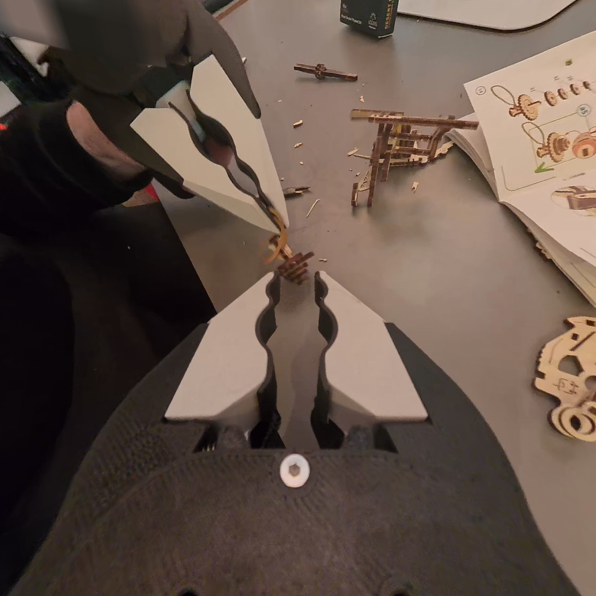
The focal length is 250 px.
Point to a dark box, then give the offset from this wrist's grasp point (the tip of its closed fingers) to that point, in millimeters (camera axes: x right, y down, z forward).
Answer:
[367, 17], offset (85, -330, 155)

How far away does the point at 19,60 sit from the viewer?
52.03 inches

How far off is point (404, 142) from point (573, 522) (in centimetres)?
23.9

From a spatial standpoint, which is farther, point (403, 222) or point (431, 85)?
point (431, 85)

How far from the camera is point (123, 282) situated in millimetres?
263

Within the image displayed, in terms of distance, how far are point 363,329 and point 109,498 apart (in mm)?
79

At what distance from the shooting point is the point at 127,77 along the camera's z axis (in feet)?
0.450

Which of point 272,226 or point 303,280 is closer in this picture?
point 272,226

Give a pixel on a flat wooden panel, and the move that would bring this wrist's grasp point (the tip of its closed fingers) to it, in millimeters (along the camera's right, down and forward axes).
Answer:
(567, 380), offset (133, 56, -29)

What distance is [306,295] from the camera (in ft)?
0.626

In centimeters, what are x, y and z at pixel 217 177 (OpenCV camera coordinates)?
(-4.9, -7.3, 15.1)

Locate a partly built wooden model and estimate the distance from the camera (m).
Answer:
(406,151), 0.178 m

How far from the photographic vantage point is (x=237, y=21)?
49.9 cm

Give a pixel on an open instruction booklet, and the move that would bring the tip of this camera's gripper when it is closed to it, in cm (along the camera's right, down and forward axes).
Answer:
(532, 145), offset (15.7, -8.8, 1.6)

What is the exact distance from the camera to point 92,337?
0.732ft

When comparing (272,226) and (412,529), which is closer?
(412,529)

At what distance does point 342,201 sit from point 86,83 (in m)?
0.179

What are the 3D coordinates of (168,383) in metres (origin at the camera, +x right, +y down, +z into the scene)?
(-0.037, 0.024, 0.071)

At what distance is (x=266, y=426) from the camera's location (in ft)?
0.532

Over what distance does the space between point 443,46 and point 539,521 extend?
0.410 meters

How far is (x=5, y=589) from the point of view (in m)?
0.168
